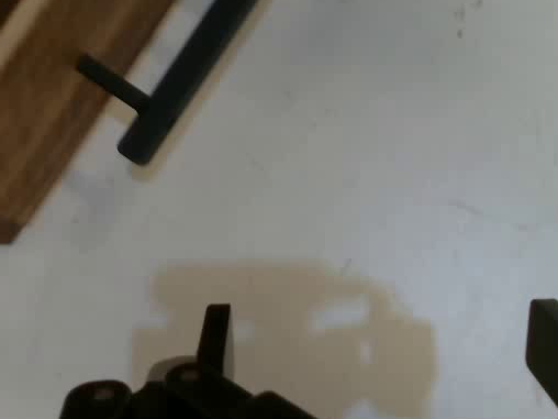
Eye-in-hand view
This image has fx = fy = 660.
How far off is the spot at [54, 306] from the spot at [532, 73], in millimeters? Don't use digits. Two hundred ninety-nine millimetres.
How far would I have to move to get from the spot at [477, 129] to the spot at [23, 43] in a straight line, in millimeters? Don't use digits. Two hundred thirty-eight millimetres.
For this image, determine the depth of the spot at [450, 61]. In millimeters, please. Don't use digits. Three hundred seventy-eight millimetres.
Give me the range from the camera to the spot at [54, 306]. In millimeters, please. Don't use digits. Three hundred eighty-one millimetres.
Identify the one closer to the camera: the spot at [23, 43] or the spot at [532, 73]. The spot at [23, 43].
